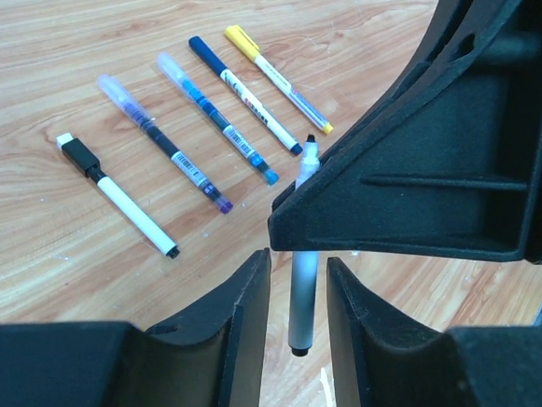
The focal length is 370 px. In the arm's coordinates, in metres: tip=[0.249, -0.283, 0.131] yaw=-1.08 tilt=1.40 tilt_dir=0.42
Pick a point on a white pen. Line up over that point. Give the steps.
White pen: at (74, 149)
Spot straight below the gripper: (296, 261)
Offset right in the image ≈ -0.123 m
Offset up in the image ≈ 0.095 m
Image right, in the arm's axes = (cos(yaw), sin(yaw)) = (cos(-1.08), sin(-1.08)) = (0.471, -0.882)
Image up, in the arm's axes = (-sin(yaw), cos(yaw)) = (0.882, 0.471)
Move = offset right × image right + offset up × image up = -0.123 × (0.471, -0.882) + 0.095 × (0.882, 0.471) = (0.026, 0.153) m
Target = tip + move = (0.249, -0.283) + (0.026, 0.153) = (0.275, -0.130) m
Length of the move = √(0.026² + 0.153²) = 0.155 m
Lined up before moving (within 0.02 m)? 0.155 ≥ 0.02, so no
